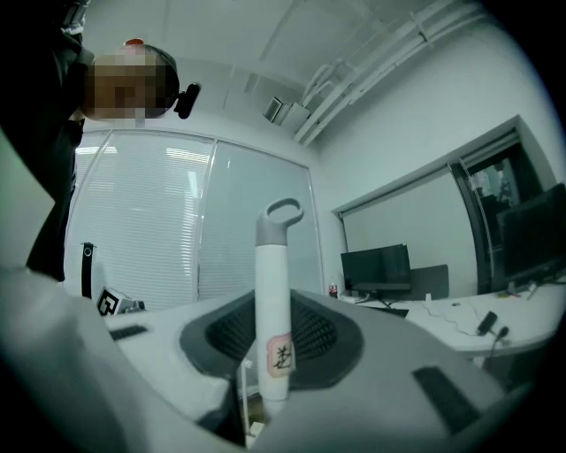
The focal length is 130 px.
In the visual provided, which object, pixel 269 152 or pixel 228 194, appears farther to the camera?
pixel 269 152

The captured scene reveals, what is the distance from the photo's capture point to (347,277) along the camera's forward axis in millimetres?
1158

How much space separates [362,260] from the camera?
1.03m

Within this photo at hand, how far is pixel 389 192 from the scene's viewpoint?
1086 millimetres

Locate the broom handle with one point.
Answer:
(274, 300)

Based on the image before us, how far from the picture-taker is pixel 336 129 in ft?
5.06

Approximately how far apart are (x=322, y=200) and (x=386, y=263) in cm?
99.4

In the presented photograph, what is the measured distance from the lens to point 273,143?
58.17 inches

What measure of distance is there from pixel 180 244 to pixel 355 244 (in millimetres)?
1672

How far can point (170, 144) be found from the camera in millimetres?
912

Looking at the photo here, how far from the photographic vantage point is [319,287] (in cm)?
126.3

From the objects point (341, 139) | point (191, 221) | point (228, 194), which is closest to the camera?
point (191, 221)

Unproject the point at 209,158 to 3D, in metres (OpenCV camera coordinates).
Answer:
(-0.632, -0.625, 1.059)

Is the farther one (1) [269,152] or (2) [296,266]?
(1) [269,152]

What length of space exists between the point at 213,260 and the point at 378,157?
5.693 feet

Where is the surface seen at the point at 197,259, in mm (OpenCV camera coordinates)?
(-563, 224, 835)

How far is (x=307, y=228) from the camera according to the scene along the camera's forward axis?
138.0 centimetres

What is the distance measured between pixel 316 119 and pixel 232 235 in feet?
5.33
